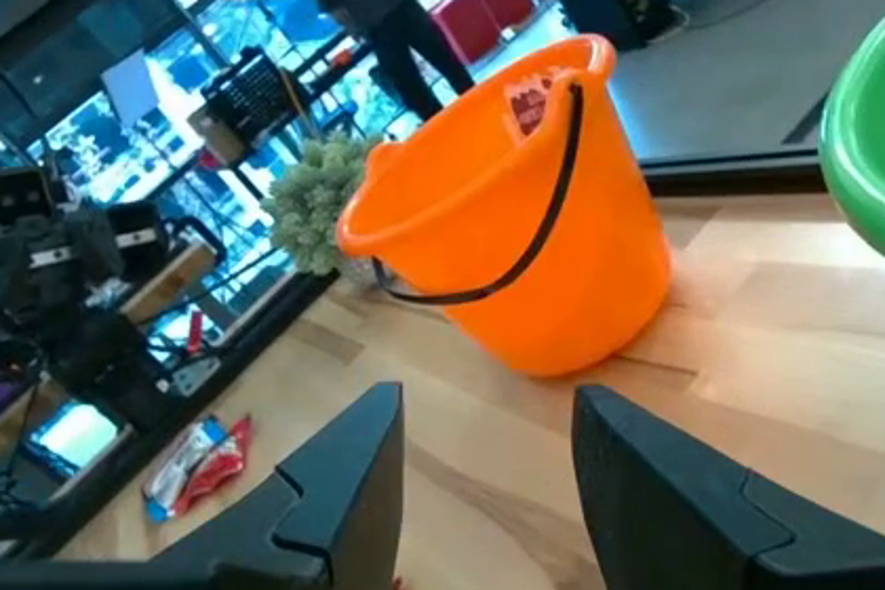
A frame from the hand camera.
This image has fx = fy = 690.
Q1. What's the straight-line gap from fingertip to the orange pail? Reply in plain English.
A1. 19.5 cm away.

